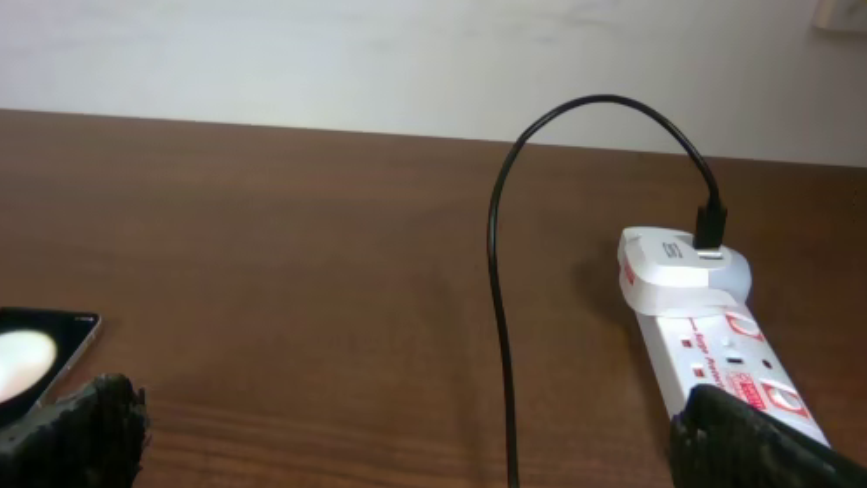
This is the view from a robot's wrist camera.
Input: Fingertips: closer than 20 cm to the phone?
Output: nope
